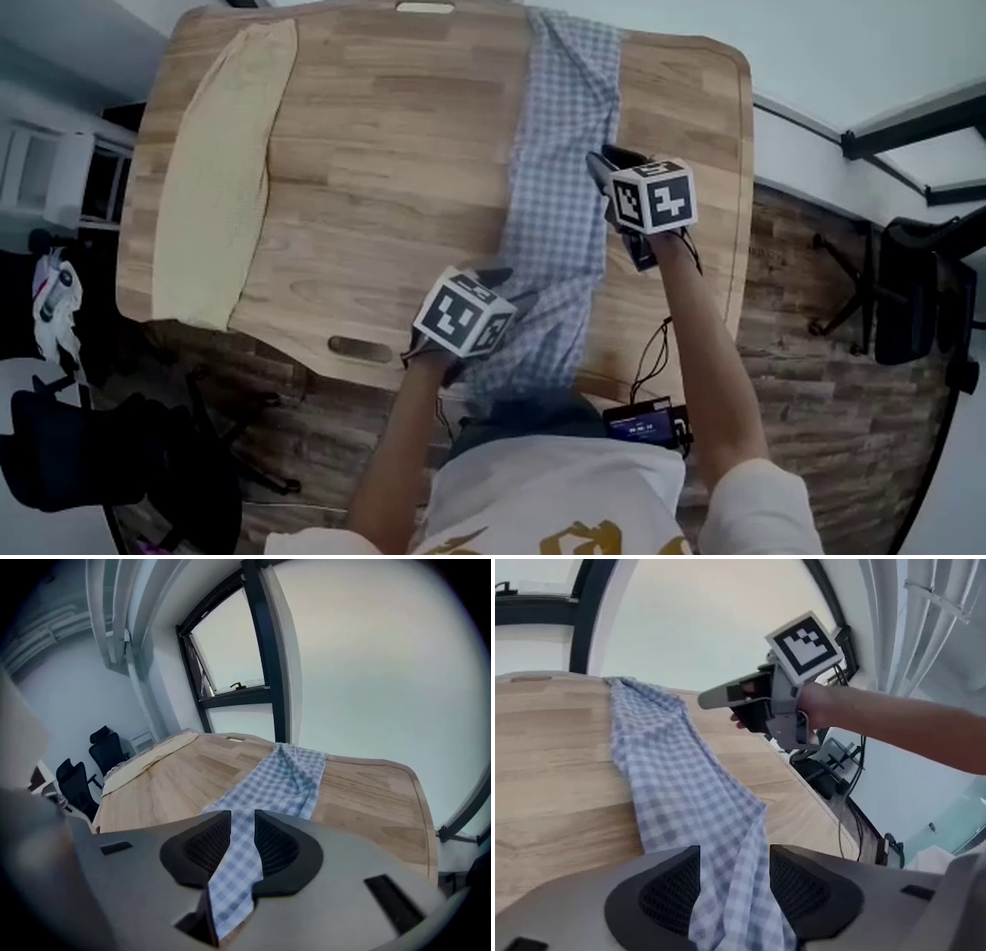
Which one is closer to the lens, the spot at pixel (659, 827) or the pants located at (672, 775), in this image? the spot at pixel (659, 827)
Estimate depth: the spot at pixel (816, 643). 5.6 in
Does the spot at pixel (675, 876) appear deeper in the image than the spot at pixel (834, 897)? yes
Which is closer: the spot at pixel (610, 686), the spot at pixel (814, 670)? the spot at pixel (814, 670)
